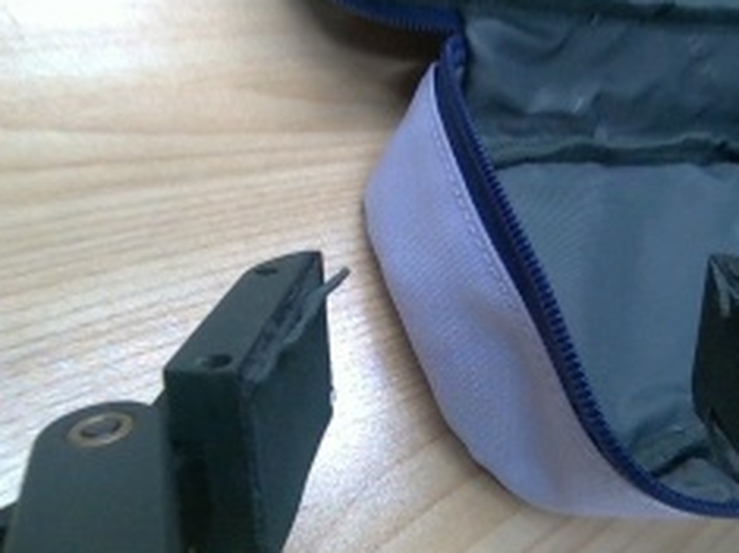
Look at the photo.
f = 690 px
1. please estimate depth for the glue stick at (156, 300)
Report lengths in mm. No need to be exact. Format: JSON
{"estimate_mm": null}
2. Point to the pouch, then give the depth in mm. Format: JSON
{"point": [683, 234], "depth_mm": 195}
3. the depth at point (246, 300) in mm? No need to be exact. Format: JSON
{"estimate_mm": 94}
